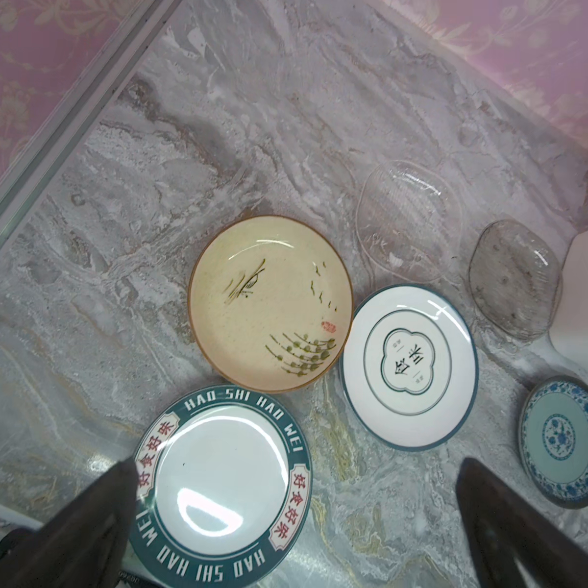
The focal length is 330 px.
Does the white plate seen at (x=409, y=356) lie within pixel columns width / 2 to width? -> yes
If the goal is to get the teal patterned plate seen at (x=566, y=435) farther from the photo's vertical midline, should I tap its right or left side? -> left
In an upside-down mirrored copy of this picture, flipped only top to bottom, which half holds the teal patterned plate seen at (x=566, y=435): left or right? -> right
